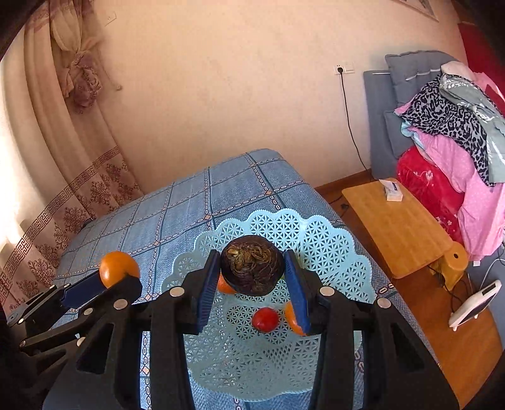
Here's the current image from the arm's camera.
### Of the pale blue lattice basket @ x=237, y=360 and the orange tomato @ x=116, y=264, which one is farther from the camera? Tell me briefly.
The pale blue lattice basket is more distant.

